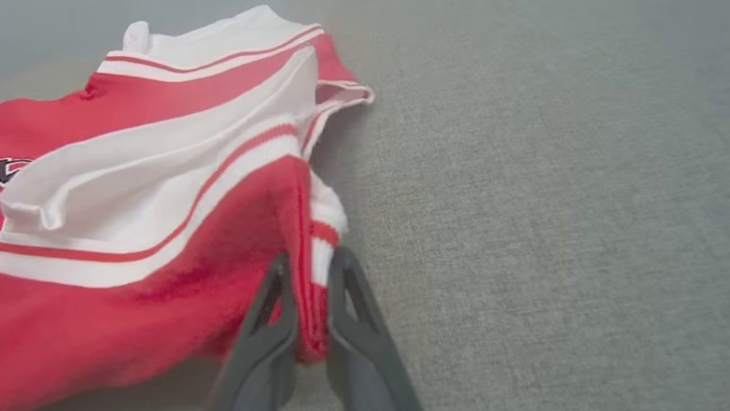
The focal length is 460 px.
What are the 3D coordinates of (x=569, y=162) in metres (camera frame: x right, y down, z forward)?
(0.079, -0.016, 0.190)

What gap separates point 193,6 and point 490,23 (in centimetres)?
55.4

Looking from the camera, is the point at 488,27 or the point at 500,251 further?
the point at 488,27

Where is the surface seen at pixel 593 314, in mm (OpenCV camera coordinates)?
(69, 33, 147)

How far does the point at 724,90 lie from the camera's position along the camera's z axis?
208 mm

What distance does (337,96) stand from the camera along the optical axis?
223 millimetres

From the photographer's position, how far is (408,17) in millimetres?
298

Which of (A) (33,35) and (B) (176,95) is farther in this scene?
(A) (33,35)

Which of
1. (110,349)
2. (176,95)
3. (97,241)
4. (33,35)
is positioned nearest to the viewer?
(110,349)

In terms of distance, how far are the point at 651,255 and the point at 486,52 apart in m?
0.136

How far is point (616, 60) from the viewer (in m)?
0.231

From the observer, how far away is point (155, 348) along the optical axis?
125mm

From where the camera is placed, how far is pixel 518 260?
0.534 feet

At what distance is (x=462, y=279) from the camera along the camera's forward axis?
15.9 centimetres

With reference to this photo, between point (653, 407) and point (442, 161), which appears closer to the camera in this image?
point (653, 407)

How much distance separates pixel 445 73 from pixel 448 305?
13.5 cm

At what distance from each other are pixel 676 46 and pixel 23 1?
799 mm

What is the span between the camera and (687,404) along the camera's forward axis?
0.417 ft

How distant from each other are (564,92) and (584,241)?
0.277 feet

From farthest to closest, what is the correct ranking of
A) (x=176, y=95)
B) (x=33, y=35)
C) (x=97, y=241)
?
1. (x=33, y=35)
2. (x=176, y=95)
3. (x=97, y=241)

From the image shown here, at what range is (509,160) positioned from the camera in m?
0.194

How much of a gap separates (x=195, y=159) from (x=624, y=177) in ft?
0.513

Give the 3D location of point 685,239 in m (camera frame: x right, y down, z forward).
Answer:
(0.104, 0.011, 0.161)
